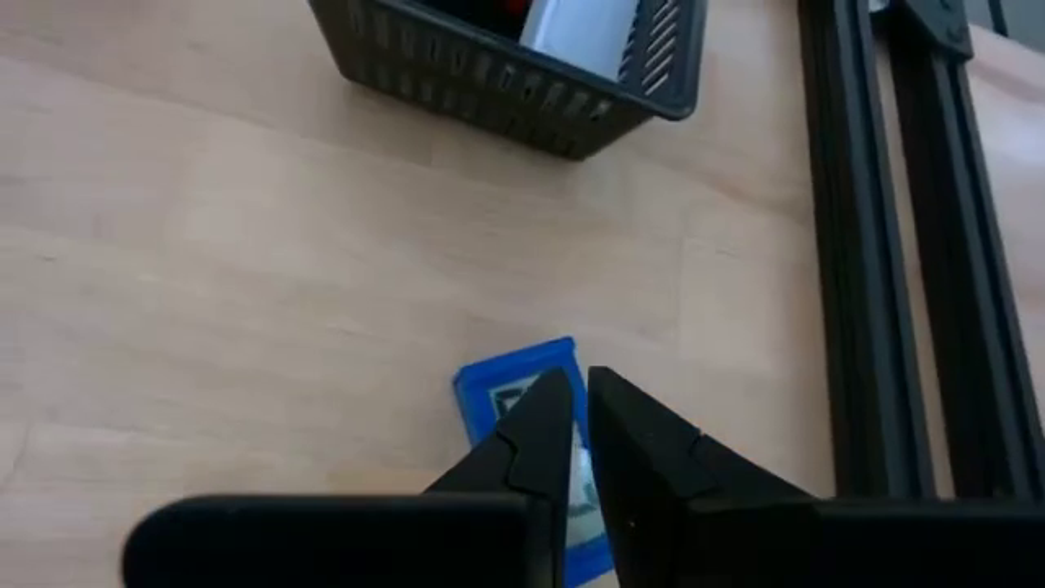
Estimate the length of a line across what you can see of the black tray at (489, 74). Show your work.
Physical size ~ 11.6 cm
Opposite edges: (350, 80), (698, 80)
Apparent size = 698 - 350 = 348 px
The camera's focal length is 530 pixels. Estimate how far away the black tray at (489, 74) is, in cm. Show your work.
Distance from the camera = focal length * physical size / apparent size = 530 * 11.6 / 348 = 17.7 cm
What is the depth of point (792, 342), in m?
0.21
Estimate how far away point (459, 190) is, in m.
0.18
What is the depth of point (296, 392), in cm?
14.9
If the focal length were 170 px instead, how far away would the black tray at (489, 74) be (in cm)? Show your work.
Distance from the camera = focal length * physical size / apparent size = 170 * 11.6 / 348 = 5.7 cm
